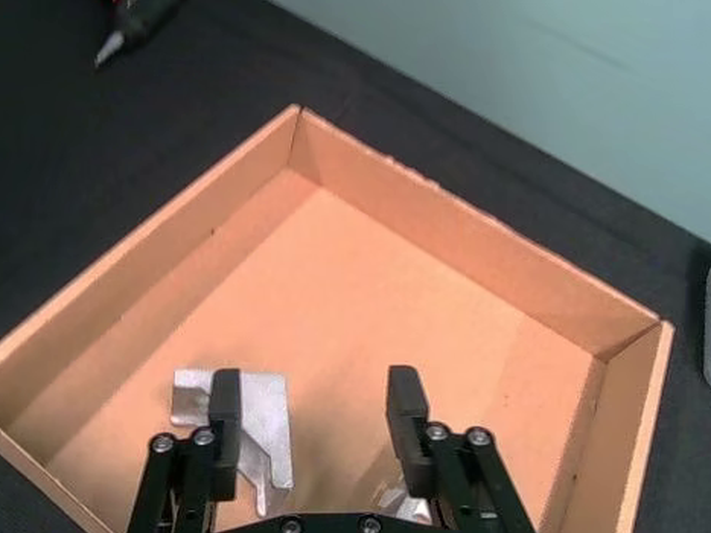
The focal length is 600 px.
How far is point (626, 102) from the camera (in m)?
0.600
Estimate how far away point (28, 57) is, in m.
0.363
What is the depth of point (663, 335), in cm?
25.0
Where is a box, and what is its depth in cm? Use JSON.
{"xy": [312, 264], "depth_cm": 29.3}
